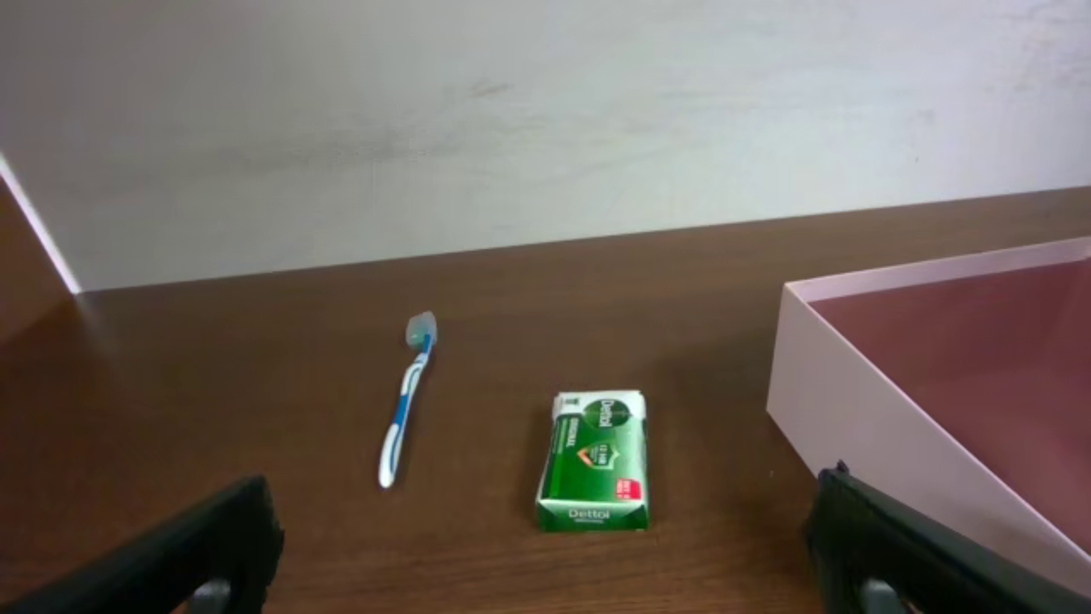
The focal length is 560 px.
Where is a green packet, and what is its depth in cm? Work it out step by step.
Pixel: (592, 488)
Endpoints: (547, 462), (645, 459)
Span in the image = sqrt((645 - 547)^2 + (462 - 459)^2) = 98 px
True span ≈ 5.3 cm
Distance from the camera = focal length * true span / span in the image = 560 * 5.3 / 98 = 30.3 cm
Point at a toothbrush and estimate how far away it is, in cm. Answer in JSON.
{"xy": [421, 333], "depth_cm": 46.2}
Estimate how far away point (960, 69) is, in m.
0.545
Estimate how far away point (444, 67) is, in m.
0.535
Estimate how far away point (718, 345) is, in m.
0.421
